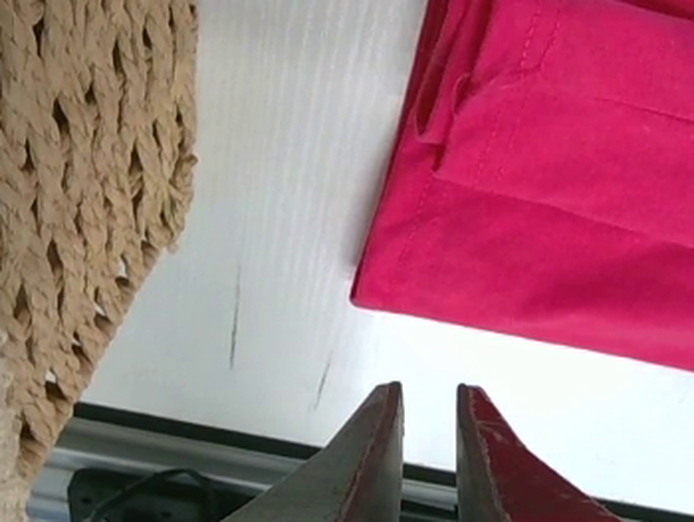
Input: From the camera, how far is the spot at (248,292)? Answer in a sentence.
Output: The estimated depth of the spot at (248,292) from the camera is 32.1 centimeters.
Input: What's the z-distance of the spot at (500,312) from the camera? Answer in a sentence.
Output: The z-distance from the camera to the spot at (500,312) is 28.8 centimeters.
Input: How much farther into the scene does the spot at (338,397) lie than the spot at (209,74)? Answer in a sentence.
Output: Seen from the camera, the spot at (338,397) lies further off than the spot at (209,74) by about 9.0 centimeters.
